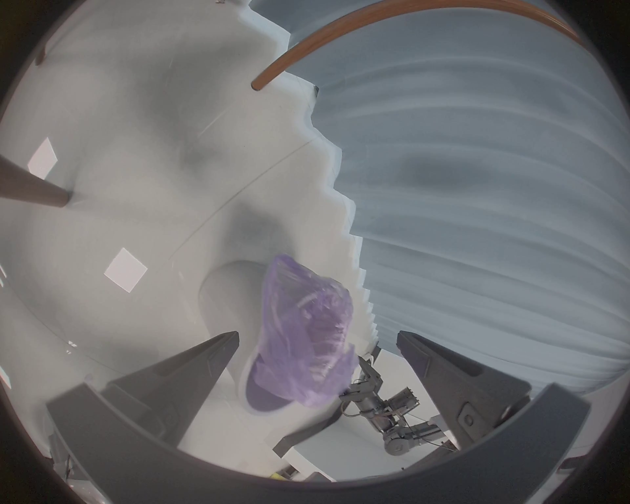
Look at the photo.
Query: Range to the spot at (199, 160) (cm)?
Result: 25 cm.
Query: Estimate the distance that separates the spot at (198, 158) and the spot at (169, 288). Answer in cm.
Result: 25 cm.
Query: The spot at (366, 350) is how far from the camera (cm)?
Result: 159 cm.
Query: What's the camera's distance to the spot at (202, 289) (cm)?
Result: 30 cm.
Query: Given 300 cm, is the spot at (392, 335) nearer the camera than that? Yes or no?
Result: Yes.
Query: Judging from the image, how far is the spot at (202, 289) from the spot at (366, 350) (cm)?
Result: 177 cm.
